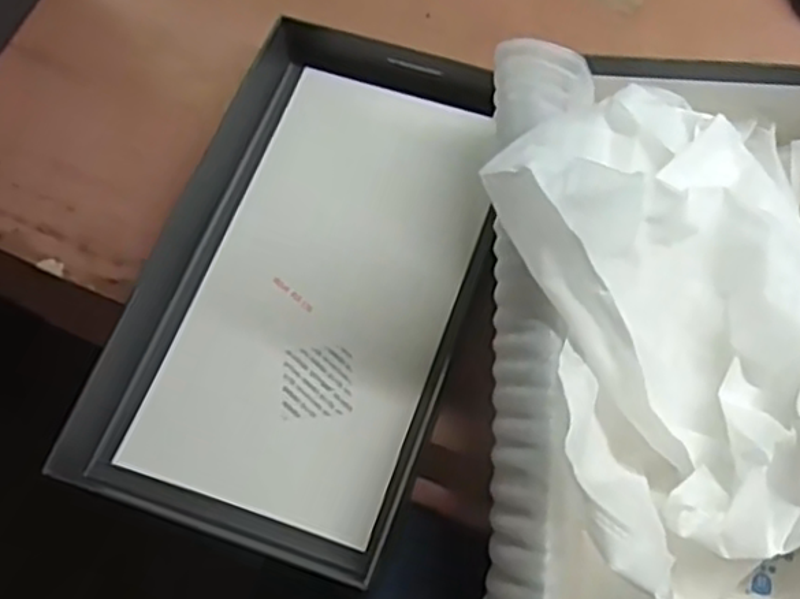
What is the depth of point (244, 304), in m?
0.478
